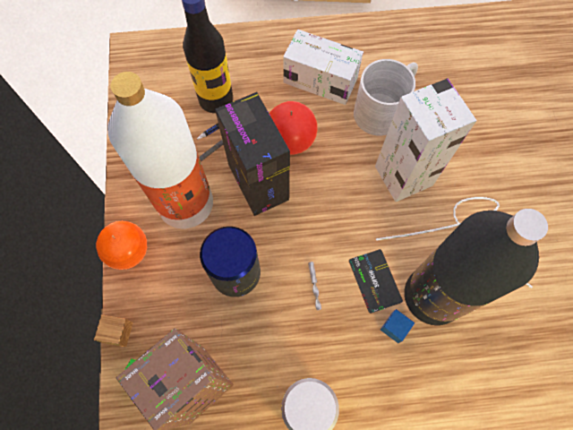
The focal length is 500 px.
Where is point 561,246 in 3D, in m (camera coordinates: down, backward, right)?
(0.048, -0.761, 0.419)

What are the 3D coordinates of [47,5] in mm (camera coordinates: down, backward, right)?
(-801, -1914, -914)

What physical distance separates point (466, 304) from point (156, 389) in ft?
1.155

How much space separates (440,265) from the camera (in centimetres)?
56.4

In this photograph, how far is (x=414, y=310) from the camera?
0.709 meters

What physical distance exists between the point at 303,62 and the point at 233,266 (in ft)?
1.181

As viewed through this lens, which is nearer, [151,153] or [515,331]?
[151,153]

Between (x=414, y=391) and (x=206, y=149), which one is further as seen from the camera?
(x=206, y=149)

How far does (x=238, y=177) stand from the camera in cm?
74.7

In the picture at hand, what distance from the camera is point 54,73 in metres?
1.805

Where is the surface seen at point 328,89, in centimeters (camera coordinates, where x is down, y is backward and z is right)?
(-20.9, -82.8, 6.9)

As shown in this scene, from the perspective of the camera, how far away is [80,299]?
1287 millimetres

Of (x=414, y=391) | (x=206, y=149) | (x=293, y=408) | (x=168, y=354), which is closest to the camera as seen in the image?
(x=168, y=354)

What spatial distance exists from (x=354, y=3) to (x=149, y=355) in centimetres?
174.5

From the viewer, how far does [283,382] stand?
0.691m

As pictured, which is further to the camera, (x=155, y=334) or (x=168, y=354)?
(x=155, y=334)

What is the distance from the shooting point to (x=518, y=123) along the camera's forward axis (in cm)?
83.7

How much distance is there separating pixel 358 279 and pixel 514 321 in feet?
0.756

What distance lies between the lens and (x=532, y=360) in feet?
2.303

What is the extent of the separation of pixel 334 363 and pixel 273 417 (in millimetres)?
110

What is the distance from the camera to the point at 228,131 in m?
0.642

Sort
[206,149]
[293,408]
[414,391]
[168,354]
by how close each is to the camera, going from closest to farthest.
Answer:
[168,354] → [293,408] → [414,391] → [206,149]

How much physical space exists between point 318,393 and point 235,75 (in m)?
0.552
